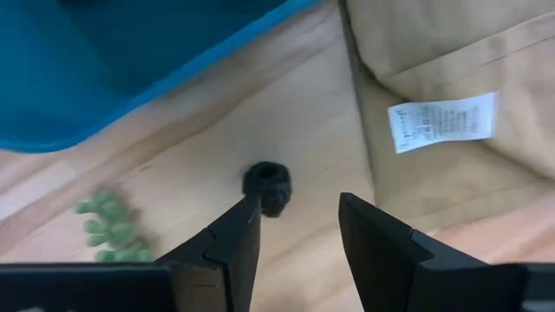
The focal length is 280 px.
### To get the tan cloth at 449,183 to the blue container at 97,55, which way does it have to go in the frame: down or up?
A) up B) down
A) up

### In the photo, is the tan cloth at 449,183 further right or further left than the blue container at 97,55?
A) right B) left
A) right

